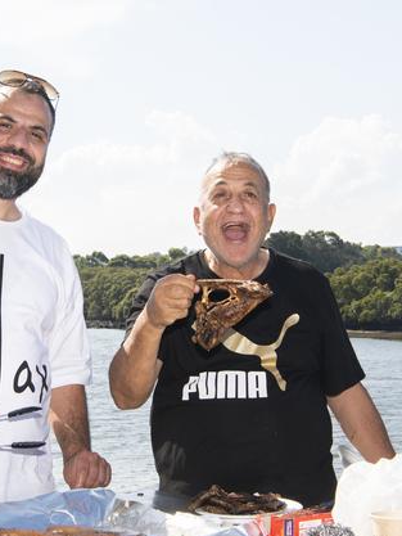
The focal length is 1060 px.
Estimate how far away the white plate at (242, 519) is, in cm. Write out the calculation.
Endpoints: (206, 519), (300, 502)
Real span: about 25.6 cm
Span in the image = sqrt((300 - 206)^2 + (519 - 502)^2) = 96 px
Distance = focal length * real span / span in the image = 1060 * 25.6 / 96 = 282.7 cm
